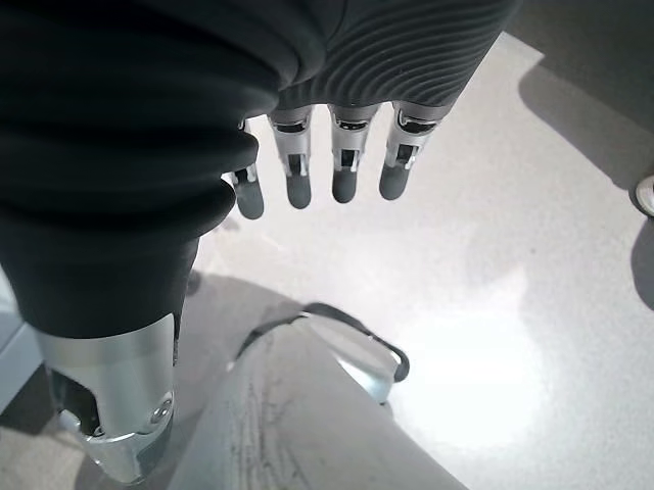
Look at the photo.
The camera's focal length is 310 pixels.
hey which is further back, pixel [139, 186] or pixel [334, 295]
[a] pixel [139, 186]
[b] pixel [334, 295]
[b]
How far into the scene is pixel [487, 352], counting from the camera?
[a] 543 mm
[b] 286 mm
[a]
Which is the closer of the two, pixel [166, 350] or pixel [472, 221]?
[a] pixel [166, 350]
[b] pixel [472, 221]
[a]
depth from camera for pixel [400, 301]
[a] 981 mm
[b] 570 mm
[b]
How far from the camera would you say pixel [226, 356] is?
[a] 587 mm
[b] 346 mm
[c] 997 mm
[a]
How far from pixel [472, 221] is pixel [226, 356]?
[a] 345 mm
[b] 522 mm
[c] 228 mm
[b]
